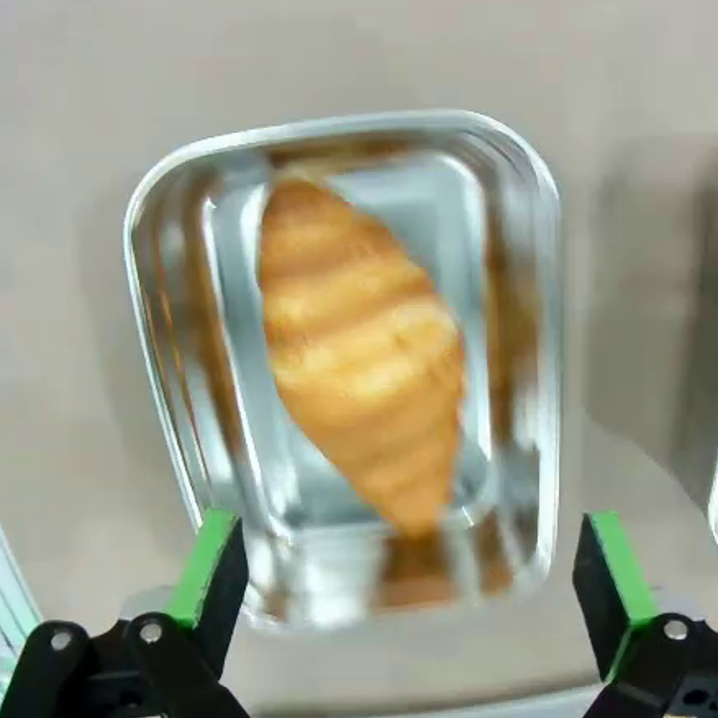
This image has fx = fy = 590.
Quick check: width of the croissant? 66 mm
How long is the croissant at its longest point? 119 mm
